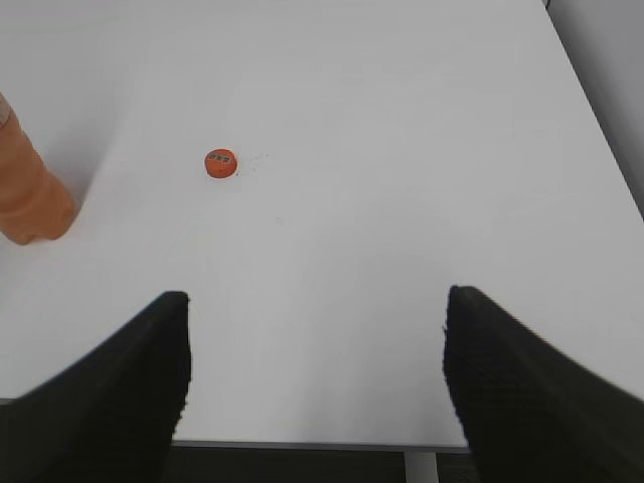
Does the bottle @ x=30, y=196 lie beyond 7 inches of the camera? (Y/N)
Y.
Does the spot at x=491, y=460 lie beyond 2 inches of the camera? (Y/N)
Y.
Does the spot at x=475, y=272 lie beyond 30 inches of the camera? (Y/N)
N.
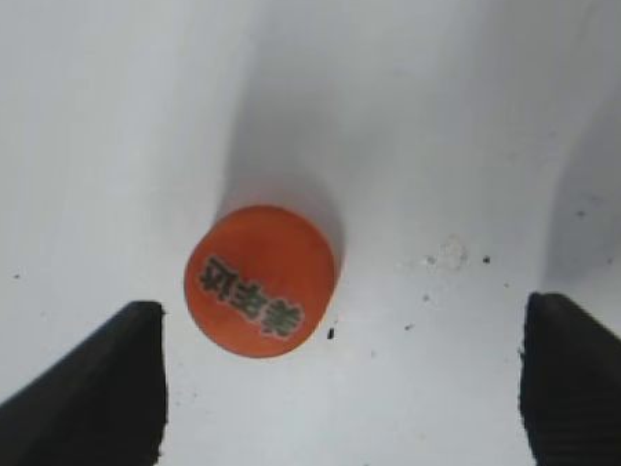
Does the spot at x=18, y=152 lie beyond 3 inches of the camera? (Y/N)
Y.
Does the cap @ x=260, y=279 lie beyond 2.2 inches of the camera? (Y/N)
Y.
Does the spot at x=533, y=29 lie beyond 10 inches of the camera? (Y/N)
N.
